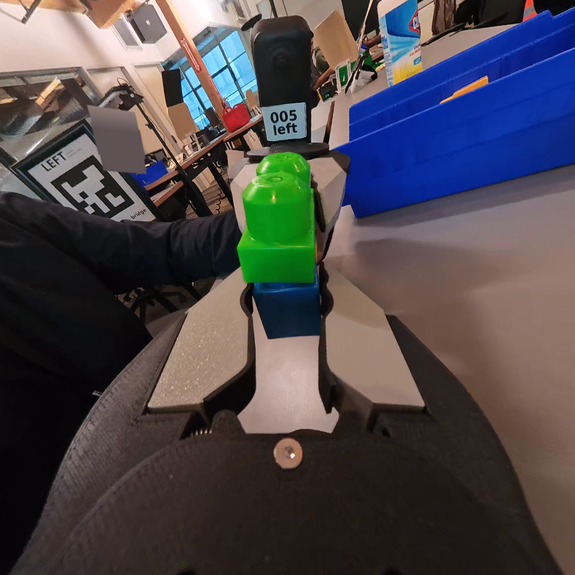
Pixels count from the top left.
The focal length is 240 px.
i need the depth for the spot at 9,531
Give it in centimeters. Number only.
23.5
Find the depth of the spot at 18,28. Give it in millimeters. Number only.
2938
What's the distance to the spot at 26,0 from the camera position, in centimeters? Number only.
297.0
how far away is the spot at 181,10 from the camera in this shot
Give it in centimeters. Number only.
414.0
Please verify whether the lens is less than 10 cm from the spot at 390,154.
no
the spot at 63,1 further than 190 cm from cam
yes
